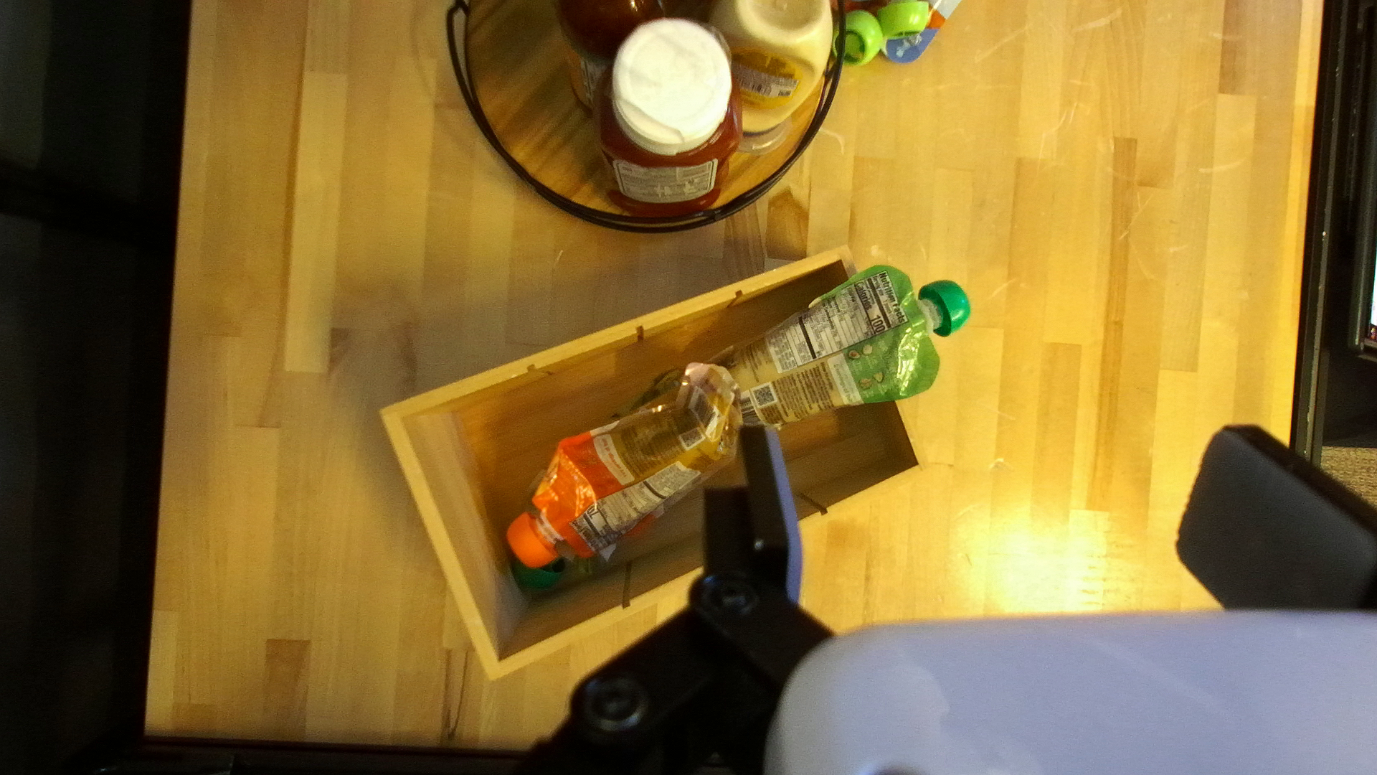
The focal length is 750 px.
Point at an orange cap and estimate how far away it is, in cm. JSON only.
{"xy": [533, 550], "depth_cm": 42.7}
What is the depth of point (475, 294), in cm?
49.7
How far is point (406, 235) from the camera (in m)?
0.494
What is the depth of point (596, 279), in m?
0.501
